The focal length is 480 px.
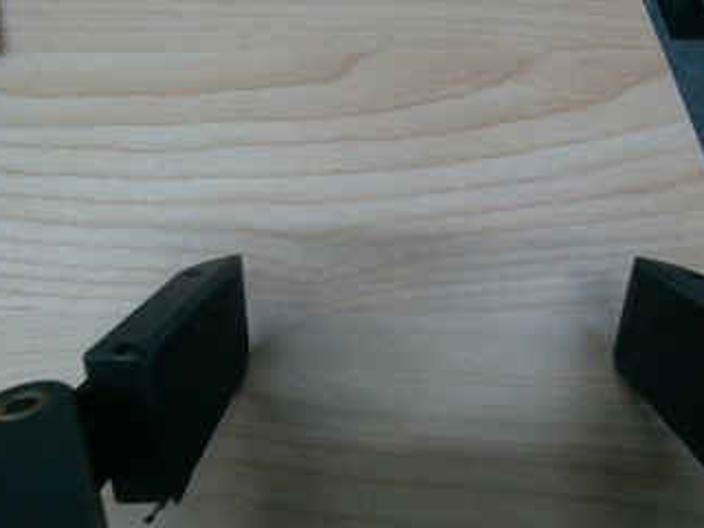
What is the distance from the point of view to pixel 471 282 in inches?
4.45

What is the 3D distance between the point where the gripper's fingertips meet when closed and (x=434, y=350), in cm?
1.4

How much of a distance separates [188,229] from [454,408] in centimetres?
7.7

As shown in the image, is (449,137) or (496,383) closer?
(496,383)

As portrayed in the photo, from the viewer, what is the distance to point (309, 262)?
117 mm

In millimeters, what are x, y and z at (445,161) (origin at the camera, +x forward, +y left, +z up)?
(128, -26, 28)

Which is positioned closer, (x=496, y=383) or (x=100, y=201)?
(x=496, y=383)

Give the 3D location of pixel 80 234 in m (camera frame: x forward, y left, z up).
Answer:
(0.124, 0.068, 0.007)

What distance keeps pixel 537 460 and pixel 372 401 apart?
36 mm

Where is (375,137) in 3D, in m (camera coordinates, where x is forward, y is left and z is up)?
(0.133, -0.007, 0.035)

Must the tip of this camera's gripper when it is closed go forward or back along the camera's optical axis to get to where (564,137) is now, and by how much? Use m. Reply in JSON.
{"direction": "forward", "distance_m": 0.019}

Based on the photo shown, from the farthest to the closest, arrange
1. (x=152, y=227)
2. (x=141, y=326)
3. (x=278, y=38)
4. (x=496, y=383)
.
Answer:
(x=278, y=38) > (x=152, y=227) > (x=496, y=383) > (x=141, y=326)

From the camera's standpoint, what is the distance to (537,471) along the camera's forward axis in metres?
0.095

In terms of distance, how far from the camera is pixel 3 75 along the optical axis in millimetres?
151

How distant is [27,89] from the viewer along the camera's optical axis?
0.148 m

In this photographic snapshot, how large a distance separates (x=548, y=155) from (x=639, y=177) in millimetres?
25

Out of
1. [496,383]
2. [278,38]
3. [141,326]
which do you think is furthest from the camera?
[278,38]

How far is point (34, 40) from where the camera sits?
158 mm

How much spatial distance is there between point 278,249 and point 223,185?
0.025 meters

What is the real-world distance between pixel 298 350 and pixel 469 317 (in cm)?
4.0

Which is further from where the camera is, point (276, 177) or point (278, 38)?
point (278, 38)

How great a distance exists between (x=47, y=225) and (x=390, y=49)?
0.108 meters

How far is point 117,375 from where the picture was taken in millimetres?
62

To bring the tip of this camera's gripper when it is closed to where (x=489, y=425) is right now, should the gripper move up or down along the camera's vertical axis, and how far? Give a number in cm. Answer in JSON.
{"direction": "down", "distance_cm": 2.8}

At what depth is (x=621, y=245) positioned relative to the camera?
0.378 ft

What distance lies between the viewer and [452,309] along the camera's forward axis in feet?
0.363

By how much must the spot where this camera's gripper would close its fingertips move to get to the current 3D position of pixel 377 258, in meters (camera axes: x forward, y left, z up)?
(0.005, 0.010, 0.008)
